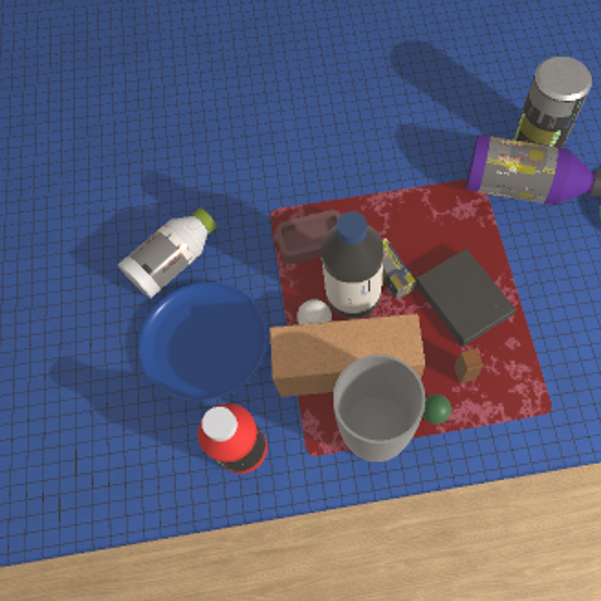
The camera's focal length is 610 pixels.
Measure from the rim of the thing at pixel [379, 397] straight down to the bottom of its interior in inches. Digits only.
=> 5
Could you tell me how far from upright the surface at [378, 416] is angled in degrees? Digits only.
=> 90
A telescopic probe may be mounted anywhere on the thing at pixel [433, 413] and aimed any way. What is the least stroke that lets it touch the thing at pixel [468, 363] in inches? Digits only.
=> 1
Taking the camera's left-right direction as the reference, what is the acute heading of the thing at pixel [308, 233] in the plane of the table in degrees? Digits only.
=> 14
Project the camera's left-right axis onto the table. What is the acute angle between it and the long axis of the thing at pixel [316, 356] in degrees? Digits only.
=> 4
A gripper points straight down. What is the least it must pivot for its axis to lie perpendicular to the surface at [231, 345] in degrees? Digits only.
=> 0
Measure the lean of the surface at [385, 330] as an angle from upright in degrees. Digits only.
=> 90
